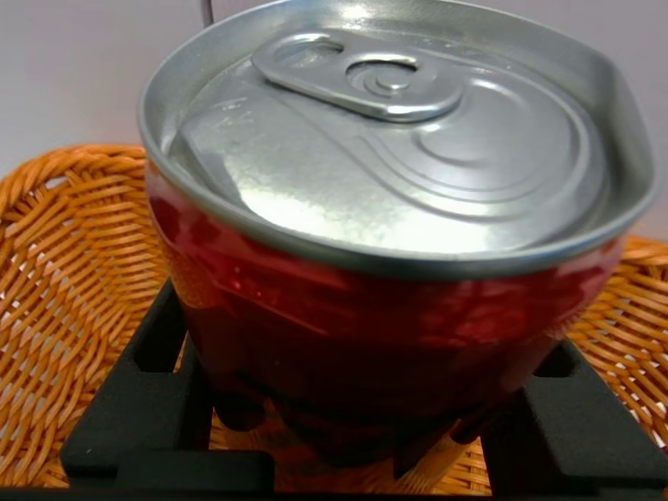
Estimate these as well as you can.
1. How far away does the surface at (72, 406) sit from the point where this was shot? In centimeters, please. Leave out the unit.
18
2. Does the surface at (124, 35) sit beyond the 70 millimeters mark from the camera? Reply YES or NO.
YES
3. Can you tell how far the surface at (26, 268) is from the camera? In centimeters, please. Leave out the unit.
17
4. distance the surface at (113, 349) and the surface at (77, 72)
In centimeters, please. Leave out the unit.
12
